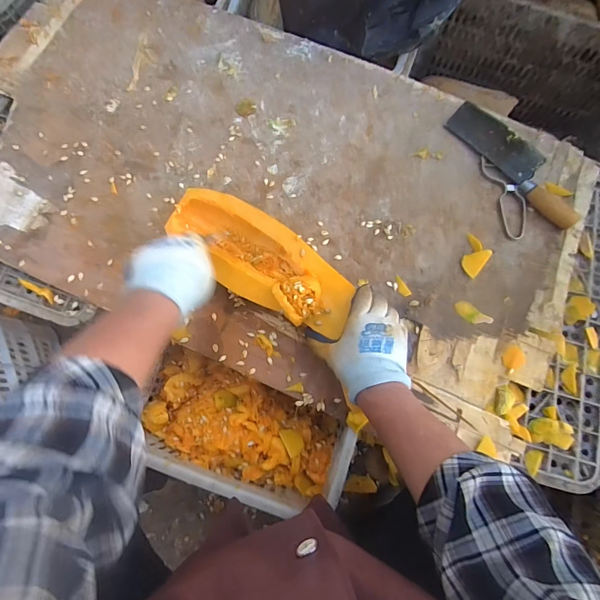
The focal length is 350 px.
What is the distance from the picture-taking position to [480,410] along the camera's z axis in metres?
0.513

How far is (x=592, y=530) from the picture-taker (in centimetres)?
55.3

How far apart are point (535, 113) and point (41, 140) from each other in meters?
1.126

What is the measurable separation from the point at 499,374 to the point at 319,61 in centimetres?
63.7

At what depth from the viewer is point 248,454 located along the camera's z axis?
1.814 feet

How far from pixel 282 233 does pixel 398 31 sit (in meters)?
0.464

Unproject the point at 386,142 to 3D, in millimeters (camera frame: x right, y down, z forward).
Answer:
(155, -280, 632)

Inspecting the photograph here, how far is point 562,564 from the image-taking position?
262mm

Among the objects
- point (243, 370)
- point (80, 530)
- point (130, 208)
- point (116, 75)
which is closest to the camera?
point (80, 530)

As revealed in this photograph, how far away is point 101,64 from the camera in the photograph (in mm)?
672

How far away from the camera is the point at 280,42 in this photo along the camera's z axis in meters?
0.679

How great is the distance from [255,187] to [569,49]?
0.748 metres

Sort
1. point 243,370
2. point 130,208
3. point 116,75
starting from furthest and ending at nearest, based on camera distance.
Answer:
point 116,75 → point 130,208 → point 243,370

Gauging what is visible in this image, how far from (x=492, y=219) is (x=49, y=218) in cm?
74.3

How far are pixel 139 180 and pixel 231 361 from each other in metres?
0.355

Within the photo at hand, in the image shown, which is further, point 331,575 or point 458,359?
point 458,359

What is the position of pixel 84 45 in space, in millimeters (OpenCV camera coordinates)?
(-416, -492, 684)

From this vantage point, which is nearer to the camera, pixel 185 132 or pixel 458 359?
pixel 458 359

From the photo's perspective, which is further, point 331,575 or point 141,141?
point 141,141

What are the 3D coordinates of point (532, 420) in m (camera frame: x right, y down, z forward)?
(0.354, 0.183, 0.538)

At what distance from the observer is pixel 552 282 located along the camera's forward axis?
1.826ft

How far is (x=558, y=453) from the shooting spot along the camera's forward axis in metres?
0.522

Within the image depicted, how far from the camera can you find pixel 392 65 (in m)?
0.683
